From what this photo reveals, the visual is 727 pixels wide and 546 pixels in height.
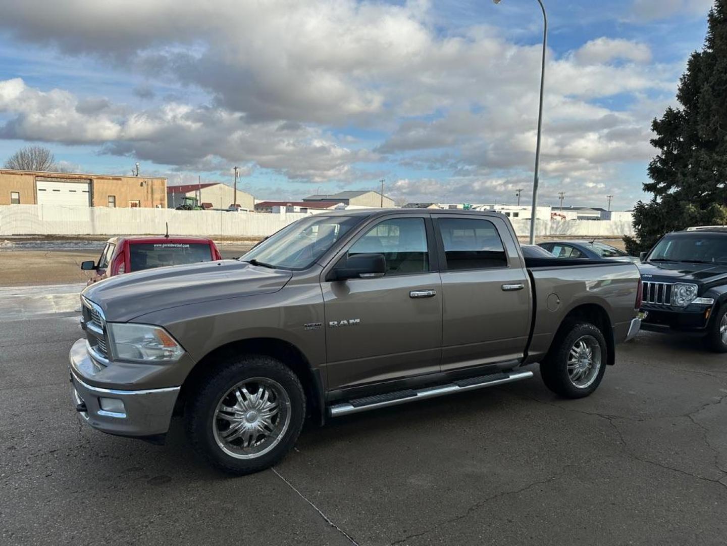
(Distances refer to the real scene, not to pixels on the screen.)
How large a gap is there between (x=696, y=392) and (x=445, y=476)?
3835 mm

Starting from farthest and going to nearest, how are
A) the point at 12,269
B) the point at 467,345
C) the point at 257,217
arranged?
the point at 257,217
the point at 12,269
the point at 467,345

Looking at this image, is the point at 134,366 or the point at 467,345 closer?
the point at 134,366

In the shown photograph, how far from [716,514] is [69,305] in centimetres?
1182

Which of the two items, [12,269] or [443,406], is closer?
[443,406]

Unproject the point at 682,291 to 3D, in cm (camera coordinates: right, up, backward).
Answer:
(464, -27, -791)

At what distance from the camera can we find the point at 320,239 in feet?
15.2

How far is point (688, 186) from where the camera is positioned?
57.8ft

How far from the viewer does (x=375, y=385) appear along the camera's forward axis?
4430 millimetres

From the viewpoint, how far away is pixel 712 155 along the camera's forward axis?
17.2 meters

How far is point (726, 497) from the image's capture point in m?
3.68

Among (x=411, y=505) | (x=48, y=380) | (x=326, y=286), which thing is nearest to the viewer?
(x=411, y=505)

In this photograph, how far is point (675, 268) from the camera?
28.4 feet

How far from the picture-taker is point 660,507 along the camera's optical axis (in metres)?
3.53

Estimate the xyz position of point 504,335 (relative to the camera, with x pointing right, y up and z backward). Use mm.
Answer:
(1315, -583, -5098)

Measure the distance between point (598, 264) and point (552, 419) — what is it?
1.87 meters

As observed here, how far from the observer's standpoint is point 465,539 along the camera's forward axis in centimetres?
314

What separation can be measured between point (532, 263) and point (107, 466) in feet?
14.9

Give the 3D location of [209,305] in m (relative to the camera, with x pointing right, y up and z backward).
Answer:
(-1.05, -0.22, -3.72)

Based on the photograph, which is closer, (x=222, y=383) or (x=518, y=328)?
(x=222, y=383)

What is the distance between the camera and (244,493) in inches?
143

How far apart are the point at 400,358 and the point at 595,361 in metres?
2.60

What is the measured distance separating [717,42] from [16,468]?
20.8m
